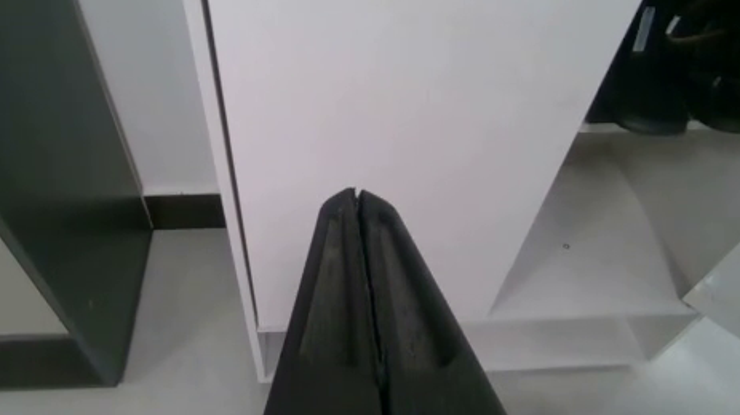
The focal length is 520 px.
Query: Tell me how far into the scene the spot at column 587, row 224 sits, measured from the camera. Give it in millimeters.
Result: 651 mm.
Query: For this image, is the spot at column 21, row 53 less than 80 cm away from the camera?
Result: Yes.
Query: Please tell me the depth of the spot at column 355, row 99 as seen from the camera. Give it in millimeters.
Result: 338 mm.
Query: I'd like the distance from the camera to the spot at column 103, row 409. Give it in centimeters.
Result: 57.7 cm.
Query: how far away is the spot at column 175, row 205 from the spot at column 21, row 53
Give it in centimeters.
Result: 34.0 cm.
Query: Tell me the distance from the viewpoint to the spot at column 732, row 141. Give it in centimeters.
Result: 53.5 cm.
